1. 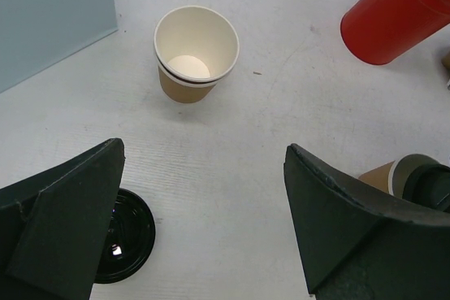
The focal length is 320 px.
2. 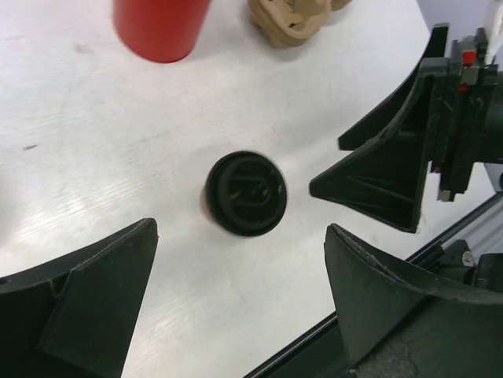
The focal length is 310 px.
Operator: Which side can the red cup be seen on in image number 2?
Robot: left
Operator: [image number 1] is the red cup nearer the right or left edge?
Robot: right
